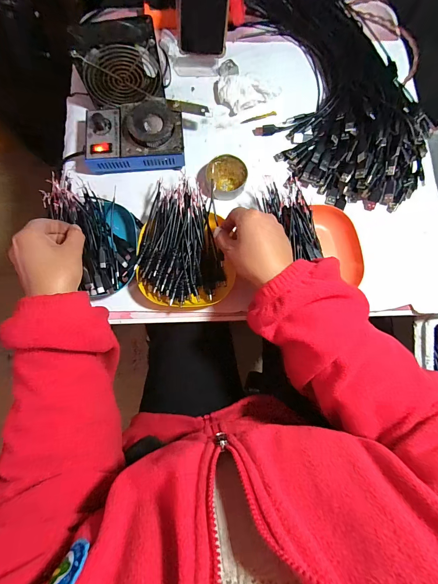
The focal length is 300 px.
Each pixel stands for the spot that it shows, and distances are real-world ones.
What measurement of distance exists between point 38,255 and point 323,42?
1.878 feet

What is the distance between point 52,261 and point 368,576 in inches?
13.66

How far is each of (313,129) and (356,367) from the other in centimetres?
38.7

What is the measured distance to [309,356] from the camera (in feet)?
1.049

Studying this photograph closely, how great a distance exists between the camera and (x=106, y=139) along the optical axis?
43.3cm

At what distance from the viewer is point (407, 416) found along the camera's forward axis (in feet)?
0.959

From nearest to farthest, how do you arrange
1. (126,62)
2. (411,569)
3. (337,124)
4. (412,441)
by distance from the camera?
(411,569), (412,441), (126,62), (337,124)

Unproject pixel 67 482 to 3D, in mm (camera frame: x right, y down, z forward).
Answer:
(-144, 179, 285)

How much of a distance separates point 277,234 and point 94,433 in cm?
29.9

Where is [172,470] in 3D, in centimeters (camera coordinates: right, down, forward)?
(-3.8, 13.8, 24.0)

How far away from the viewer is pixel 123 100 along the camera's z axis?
45.4 cm

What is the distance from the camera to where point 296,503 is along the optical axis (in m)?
0.226

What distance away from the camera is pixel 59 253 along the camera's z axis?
12.27 inches

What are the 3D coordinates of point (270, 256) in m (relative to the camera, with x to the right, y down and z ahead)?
(0.056, -0.041, 0.329)

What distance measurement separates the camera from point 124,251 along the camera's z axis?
439mm

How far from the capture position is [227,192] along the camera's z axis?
1.508ft

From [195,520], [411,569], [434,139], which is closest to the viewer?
[411,569]

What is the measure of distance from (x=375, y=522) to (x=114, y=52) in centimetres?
58.0

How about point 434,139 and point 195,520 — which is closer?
point 195,520

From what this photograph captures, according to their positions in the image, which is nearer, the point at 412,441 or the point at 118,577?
the point at 118,577

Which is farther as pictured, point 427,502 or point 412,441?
point 412,441

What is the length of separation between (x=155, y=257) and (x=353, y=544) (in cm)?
33.3

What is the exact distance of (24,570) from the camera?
20.7cm
